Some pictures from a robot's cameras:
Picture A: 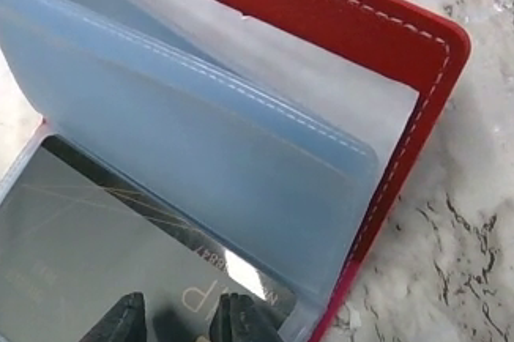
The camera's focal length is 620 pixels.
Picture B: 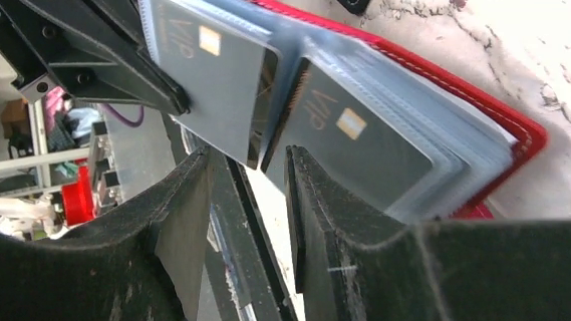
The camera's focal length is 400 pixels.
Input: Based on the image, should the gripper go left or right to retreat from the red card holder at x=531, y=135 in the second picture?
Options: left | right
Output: left
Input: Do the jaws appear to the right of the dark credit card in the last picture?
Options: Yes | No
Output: No
